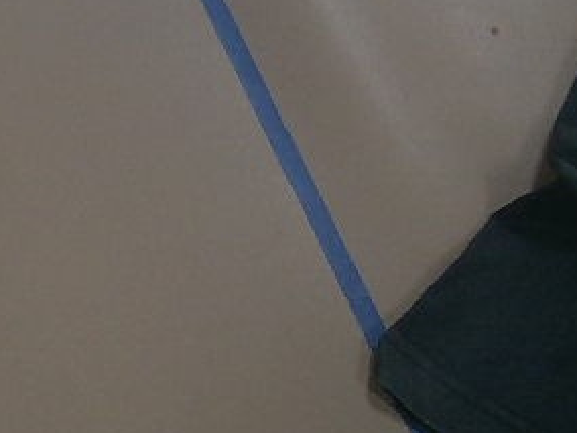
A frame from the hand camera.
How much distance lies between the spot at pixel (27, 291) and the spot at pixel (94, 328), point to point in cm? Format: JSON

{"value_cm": 3.3}

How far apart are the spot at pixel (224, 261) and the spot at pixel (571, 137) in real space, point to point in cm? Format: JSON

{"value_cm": 17.0}

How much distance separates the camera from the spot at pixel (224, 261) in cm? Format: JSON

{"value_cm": 40.6}

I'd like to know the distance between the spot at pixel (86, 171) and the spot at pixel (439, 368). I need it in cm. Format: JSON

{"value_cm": 17.4}

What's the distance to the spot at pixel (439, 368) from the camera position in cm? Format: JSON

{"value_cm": 39.9}

